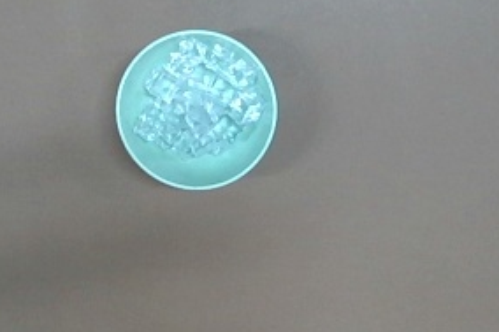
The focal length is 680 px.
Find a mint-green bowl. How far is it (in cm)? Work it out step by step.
Location: (211, 171)
Endpoints: (116, 109), (276, 109)
Size in pixels = 276 - 116 = 160 px
Physical size ≈ 13.5 cm
Distance = focal length × physical size / size in pixels = 680 × 13.5 / 160 = 57.4 cm
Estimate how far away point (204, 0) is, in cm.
60.3
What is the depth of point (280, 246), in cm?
64.1
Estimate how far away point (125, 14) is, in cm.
60.5
